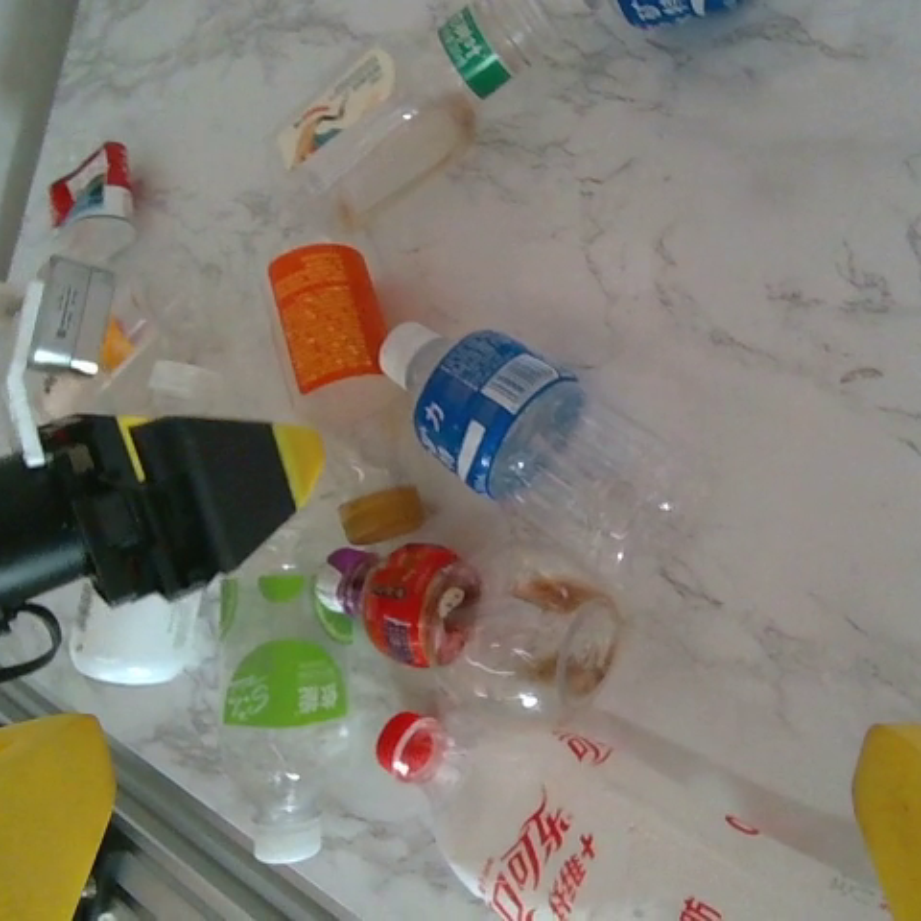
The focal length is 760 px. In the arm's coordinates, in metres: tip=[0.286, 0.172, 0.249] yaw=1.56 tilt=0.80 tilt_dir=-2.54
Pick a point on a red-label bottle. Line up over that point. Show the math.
Red-label bottle: at (413, 595)
Spot straight below the gripper: (792, 663)
Offset right in the image: about -0.144 m
Offset up in the image: about 0.026 m
Image right, in the arm's axes = (cos(yaw), sin(yaw)) = (cos(1.56), sin(1.56)) = (0.011, 1.000)
Image up, in the arm's axes = (-sin(yaw), cos(yaw)) = (-1.000, 0.011)
Move = offset right * image right + offset up * image up = -0.144 * (0.011, 1.000) + 0.026 * (-1.000, 0.011) = (-0.028, -0.144) m
Target = tip + move = (0.286, 0.172) + (-0.028, -0.144) = (0.258, 0.028) m
Length of the move = sqrt((-0.028)^2 + (-0.144)^2) = 0.147 m
Lined up before the move (within 0.02 m)? 0.147 >= 0.02, so no
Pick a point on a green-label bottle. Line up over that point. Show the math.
Green-label bottle: at (284, 710)
Spot straight below the gripper: (792, 663)
Offset right in the image: about -0.222 m
Offset up in the image: about -0.027 m
Image right, in the arm's axes = (cos(yaw), sin(yaw)) = (cos(1.56), sin(1.56)) = (0.011, 1.000)
Image up, in the arm's axes = (-sin(yaw), cos(yaw)) = (-1.000, 0.011)
Move = offset right * image right + offset up * image up = -0.222 * (0.011, 1.000) + (-0.027) * (-1.000, 0.011) = (0.025, -0.222) m
Target = tip + move = (0.286, 0.172) + (0.025, -0.222) = (0.311, -0.050) m
Length of the move = sqrt(0.025^2 + (-0.222)^2) = 0.223 m
Lined up before the move (within 0.02 m)? 0.223 >= 0.02, so no
